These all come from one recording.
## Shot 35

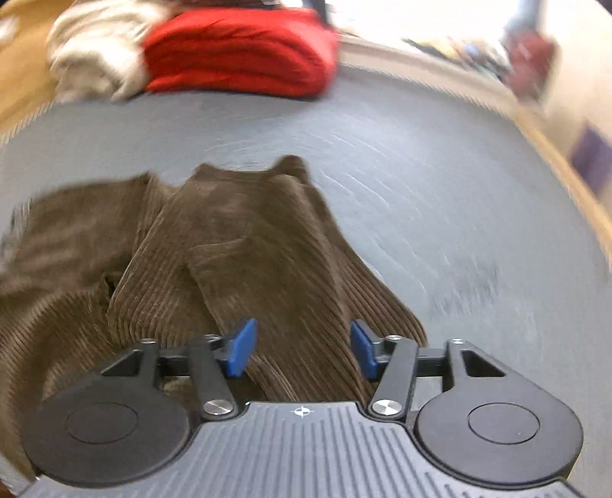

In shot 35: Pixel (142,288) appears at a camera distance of 9.6in.
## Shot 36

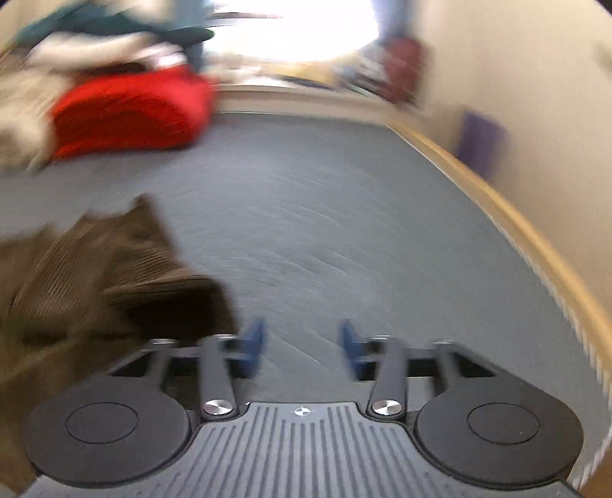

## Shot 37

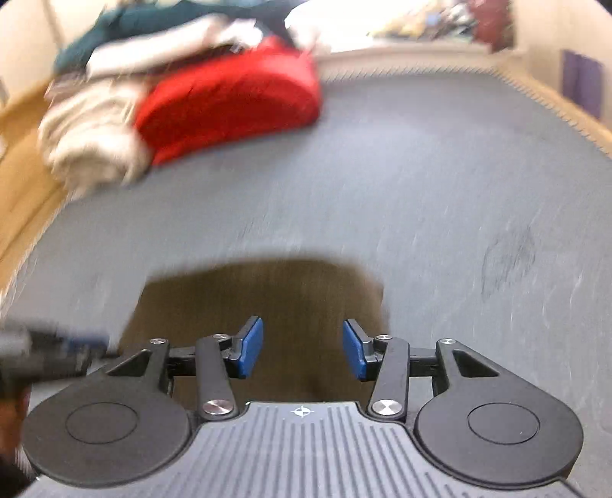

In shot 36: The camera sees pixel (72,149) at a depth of 28.8in.
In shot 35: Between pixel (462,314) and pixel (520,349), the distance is 4.3in.
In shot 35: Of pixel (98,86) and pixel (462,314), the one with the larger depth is pixel (98,86).
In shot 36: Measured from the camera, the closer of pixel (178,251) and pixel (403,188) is pixel (178,251).
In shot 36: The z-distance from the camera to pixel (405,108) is 50.3in.
